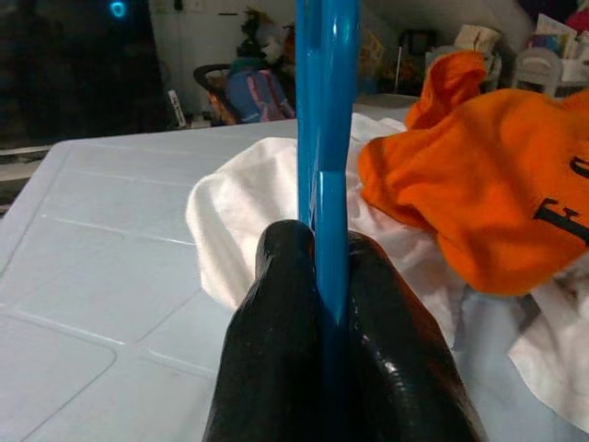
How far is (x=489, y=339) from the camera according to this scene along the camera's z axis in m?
0.21

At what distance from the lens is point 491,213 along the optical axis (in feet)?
0.60

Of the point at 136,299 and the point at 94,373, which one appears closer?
the point at 94,373

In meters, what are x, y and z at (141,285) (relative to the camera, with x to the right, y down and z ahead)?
(-0.108, 0.046, 0.258)

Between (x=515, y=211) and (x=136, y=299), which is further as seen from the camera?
(x=136, y=299)

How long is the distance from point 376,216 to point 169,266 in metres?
0.16

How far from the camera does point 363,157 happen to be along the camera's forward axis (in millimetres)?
236

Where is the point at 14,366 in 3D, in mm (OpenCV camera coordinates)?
(-149, 77, 197)

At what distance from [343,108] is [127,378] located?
0.608ft

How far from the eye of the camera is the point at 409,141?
0.22 m

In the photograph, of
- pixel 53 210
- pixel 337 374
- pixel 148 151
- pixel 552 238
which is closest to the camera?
pixel 337 374

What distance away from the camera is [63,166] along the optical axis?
18.51 inches

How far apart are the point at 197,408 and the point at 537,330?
0.578 ft

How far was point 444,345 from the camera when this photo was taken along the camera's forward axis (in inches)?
2.48

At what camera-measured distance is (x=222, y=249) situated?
21.0cm

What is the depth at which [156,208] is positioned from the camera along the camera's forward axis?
0.37 metres
